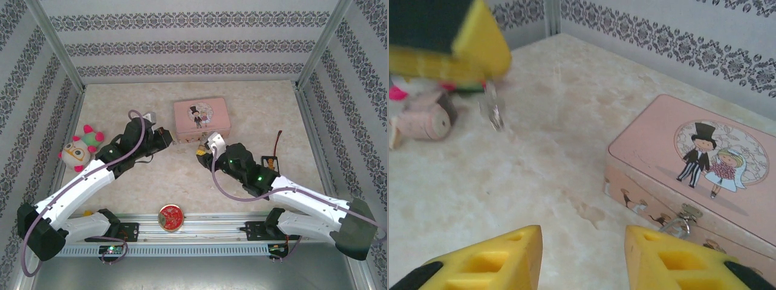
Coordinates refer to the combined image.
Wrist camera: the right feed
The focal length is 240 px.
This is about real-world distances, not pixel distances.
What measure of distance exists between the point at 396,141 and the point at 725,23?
0.664m

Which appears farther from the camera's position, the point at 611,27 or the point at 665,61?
the point at 611,27

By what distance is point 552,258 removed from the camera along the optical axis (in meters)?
0.291

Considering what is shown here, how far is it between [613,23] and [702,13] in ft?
0.803

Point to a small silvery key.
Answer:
[495, 111]

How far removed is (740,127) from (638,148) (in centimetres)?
16.2

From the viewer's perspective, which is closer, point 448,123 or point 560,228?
point 560,228

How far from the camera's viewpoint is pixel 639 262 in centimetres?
7.5

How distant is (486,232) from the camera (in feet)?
1.017

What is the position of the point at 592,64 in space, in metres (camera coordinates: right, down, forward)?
(0.028, -0.224, 0.639)

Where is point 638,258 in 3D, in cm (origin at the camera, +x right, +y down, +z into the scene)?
(1.8, 3.5, 7.5)

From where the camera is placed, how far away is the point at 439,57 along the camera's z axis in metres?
0.114

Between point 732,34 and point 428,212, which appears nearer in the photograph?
point 428,212

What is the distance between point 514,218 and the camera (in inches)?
12.84

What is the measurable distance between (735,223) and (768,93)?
1.281 ft

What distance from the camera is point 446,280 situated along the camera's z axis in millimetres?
56

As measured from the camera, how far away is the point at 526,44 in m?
0.789

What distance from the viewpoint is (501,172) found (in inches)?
14.96

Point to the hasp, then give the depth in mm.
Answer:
(685, 212), 267 mm
